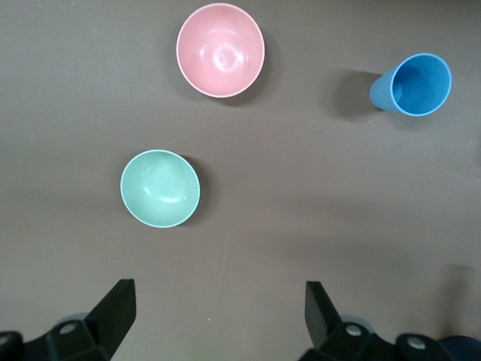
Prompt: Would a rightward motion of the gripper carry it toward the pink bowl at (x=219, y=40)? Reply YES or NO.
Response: NO

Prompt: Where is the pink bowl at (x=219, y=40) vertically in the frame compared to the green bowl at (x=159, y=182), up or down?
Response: up

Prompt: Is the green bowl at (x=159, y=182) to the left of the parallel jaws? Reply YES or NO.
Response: YES

